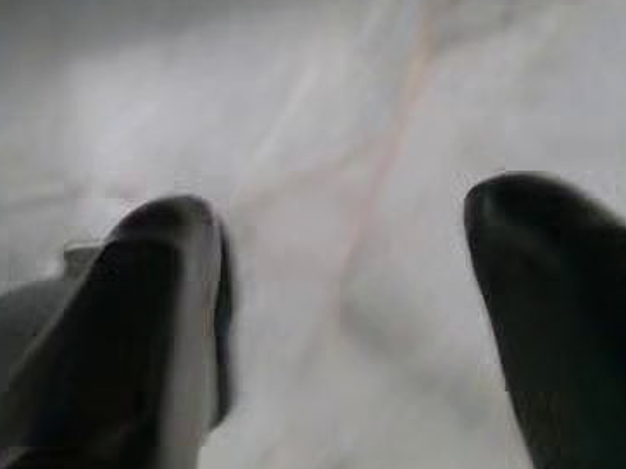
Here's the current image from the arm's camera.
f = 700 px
How far would I have to move to get from pixel (328, 88) to pixel (404, 364) in a straight line (centimetres)? Digits only. 24.7
Length of the straight line joining pixel (338, 457) and pixel (21, 159) (centimetres)? Digits only. 38.8
What distance is pixel (328, 88) from the camera at (centimetres)? Digits only. 58.9
